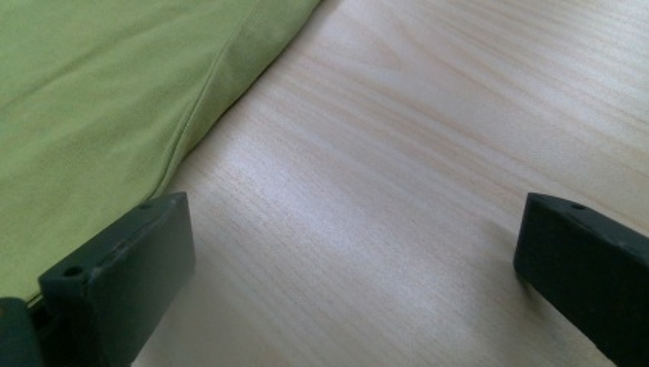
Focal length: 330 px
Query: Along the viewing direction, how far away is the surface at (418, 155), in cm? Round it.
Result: 11
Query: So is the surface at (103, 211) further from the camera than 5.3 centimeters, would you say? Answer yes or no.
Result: yes
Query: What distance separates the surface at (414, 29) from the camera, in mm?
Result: 143
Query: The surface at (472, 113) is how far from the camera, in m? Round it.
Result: 0.12
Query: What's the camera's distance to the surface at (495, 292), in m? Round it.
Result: 0.09
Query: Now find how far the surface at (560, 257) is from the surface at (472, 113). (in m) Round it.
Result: 0.07
